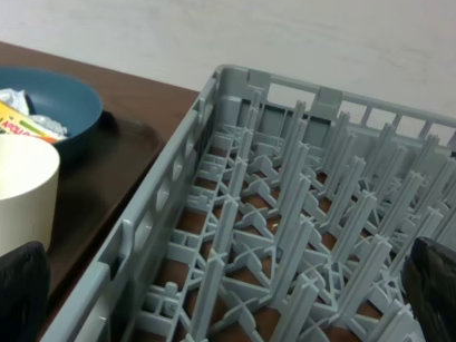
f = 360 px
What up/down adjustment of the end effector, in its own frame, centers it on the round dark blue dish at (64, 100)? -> 0.075 metres down.
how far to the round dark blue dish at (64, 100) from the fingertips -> Around 0.425 metres.
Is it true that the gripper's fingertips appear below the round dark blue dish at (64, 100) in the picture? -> Yes.
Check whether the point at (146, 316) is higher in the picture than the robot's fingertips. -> No.
